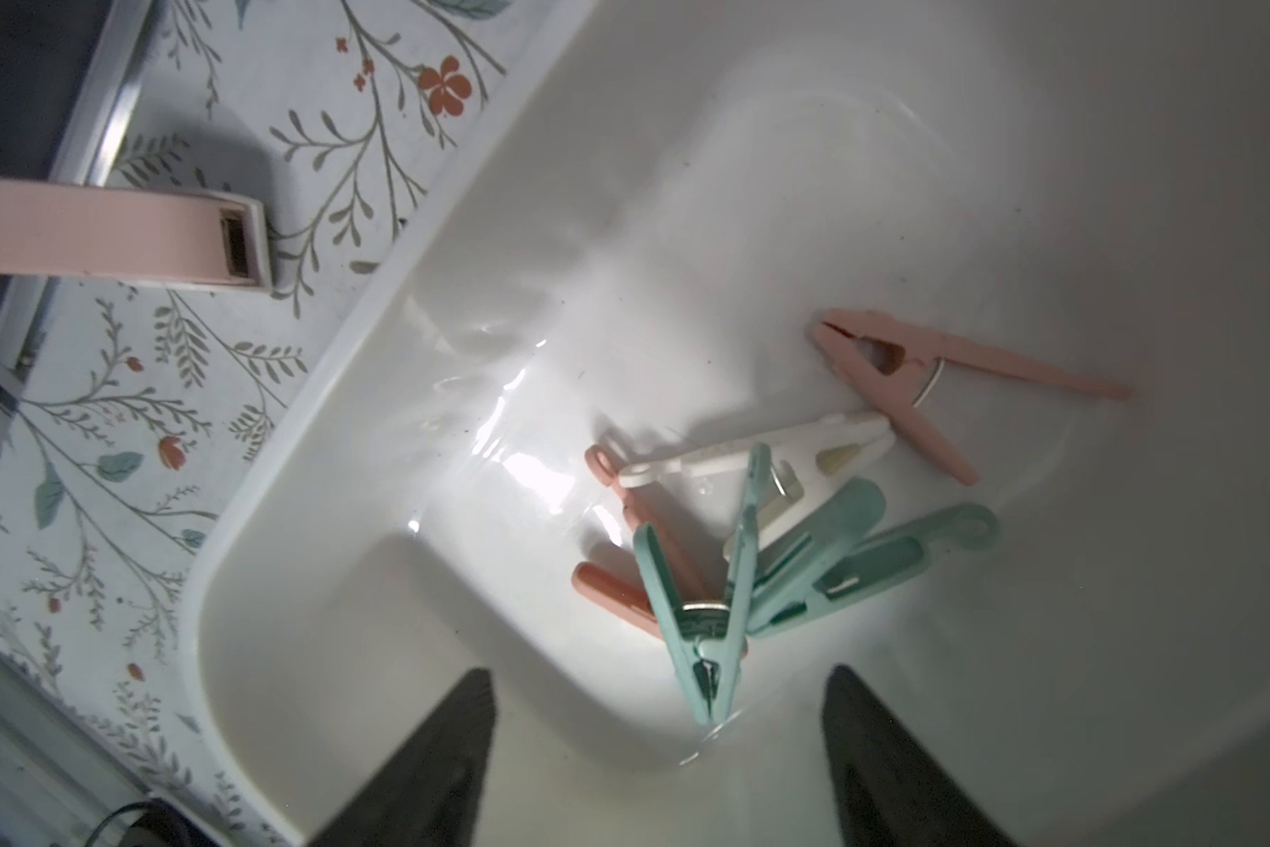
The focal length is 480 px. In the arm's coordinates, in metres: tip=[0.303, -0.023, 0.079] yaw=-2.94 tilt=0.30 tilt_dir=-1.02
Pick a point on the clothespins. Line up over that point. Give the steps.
Clothespins: at (743, 559)
Going straight down, the gripper lands at: (671, 587)
Offset right in the image ≈ 0.019 m
Offset up in the image ≈ 0.008 m
Image right, in the arm's axes = (cos(yaw), sin(yaw)) = (cos(-2.94), sin(-2.94)) = (-0.980, -0.200)
Image up, in the arm's axes = (-sin(yaw), cos(yaw)) = (0.200, -0.980)
Move = offset right * image right + offset up * image up = 0.019 * (-0.980, -0.200) + 0.008 * (0.200, -0.980) = (-0.017, -0.012) m
Target = tip + move = (0.303, -0.023) + (-0.017, -0.012) = (0.286, -0.035) m
Distance to move = sqrt((-0.017)^2 + (-0.012)^2) = 0.021 m
Lined up to begin with (within 0.02 m)? 0.021 >= 0.02, so no
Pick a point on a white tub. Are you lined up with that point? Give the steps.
White tub: at (713, 183)
Going straight down, the gripper lands at: (671, 587)
Offset right in the image ≈ 0.010 m
Offset up in the image ≈ 0.104 m
Image right, in the arm's axes = (cos(yaw), sin(yaw)) = (cos(-2.94), sin(-2.94)) = (-0.980, -0.200)
Image up, in the arm's axes = (-sin(yaw), cos(yaw)) = (0.200, -0.980)
Move = offset right * image right + offset up * image up = 0.010 * (-0.980, -0.200) + 0.104 * (0.200, -0.980) = (0.011, -0.104) m
Target = tip + move = (0.303, -0.023) + (0.011, -0.104) = (0.314, -0.127) m
Distance to move = sqrt(0.011^2 + (-0.104)^2) = 0.105 m
Lined up (within 0.02 m)? 0.105 >= 0.02, so no
